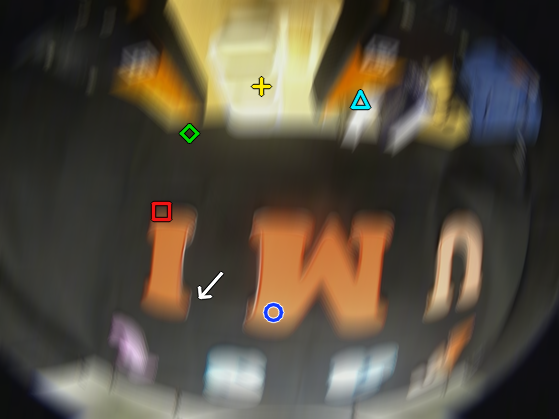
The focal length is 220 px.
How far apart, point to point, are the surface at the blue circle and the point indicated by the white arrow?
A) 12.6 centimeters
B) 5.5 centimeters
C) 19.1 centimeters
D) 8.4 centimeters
C) 19.1 centimeters
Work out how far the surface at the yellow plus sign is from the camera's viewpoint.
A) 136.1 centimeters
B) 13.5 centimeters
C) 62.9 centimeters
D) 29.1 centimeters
D) 29.1 centimeters
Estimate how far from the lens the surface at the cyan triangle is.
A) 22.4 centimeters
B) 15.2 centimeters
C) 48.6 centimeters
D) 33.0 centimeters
A) 22.4 centimeters
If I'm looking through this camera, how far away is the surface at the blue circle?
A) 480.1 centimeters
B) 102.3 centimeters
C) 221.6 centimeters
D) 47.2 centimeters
D) 47.2 centimeters
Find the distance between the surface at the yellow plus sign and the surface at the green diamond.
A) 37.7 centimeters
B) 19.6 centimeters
A) 37.7 centimeters
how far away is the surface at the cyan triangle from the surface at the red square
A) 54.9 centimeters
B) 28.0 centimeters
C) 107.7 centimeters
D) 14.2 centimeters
A) 54.9 centimeters
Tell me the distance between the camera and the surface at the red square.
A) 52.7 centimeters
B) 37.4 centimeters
A) 52.7 centimeters
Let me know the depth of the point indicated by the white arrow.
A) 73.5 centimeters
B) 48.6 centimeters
B) 48.6 centimeters
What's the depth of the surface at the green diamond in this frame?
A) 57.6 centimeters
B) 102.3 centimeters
A) 57.6 centimeters
